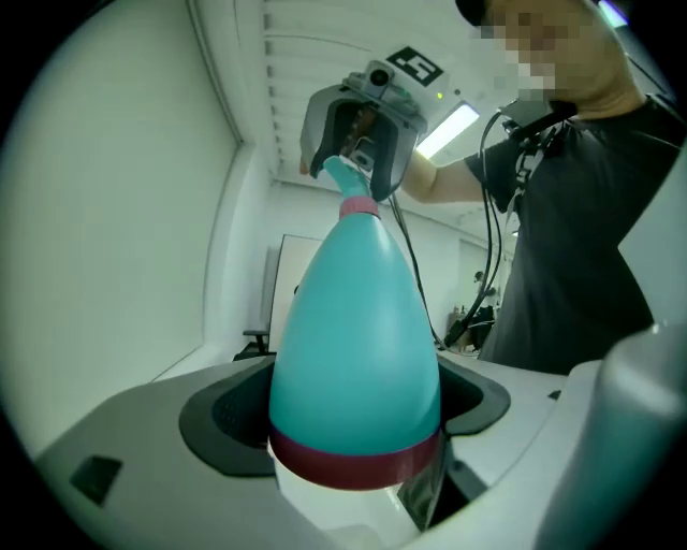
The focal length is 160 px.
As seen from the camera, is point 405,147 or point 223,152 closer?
point 405,147

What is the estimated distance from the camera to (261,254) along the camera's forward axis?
2.383 meters

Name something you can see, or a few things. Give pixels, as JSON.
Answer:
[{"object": "dark red band", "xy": [354, 460]}, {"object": "pink ring", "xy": [359, 208]}]

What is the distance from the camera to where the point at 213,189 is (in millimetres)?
1198

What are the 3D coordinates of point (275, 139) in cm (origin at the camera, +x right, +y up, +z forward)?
(-103.3, 189.3, 174.2)

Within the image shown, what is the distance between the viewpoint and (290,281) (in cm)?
206.8

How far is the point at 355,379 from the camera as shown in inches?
2.38

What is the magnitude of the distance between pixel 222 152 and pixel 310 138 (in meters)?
1.978

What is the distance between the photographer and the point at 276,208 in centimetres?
246.7

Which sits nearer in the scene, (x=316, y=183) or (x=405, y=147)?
(x=405, y=147)

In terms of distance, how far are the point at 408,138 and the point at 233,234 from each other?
6.268 feet

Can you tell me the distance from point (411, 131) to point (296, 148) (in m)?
2.647

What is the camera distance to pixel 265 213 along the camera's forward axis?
2414 mm

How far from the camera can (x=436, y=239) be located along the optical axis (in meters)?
3.153

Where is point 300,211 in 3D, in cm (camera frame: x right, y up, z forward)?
(-84.1, 108.9, 257.0)

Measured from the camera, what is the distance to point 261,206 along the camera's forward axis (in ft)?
7.174

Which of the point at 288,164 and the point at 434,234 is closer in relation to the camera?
the point at 288,164

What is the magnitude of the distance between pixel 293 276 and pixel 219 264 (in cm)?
91.7
